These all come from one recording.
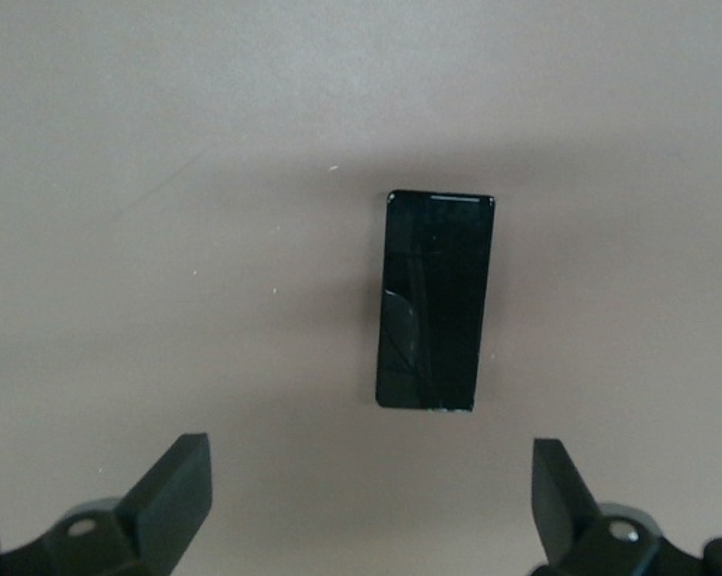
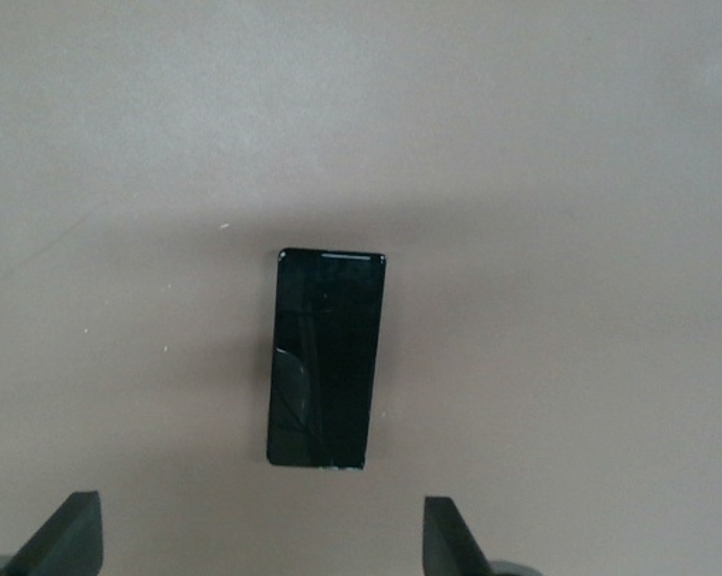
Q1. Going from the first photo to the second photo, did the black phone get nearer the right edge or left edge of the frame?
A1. left edge

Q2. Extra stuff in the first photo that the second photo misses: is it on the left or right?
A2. left

